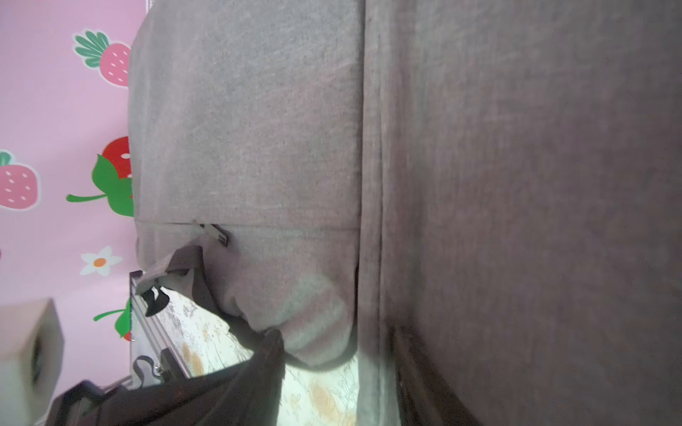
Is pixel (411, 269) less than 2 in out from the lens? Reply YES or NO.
NO
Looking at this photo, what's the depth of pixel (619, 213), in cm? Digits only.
6.3
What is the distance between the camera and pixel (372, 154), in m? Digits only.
0.099
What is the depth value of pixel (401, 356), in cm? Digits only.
8.2
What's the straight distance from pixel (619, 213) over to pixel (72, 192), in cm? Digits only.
66.2
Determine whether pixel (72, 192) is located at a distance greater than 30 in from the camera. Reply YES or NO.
NO
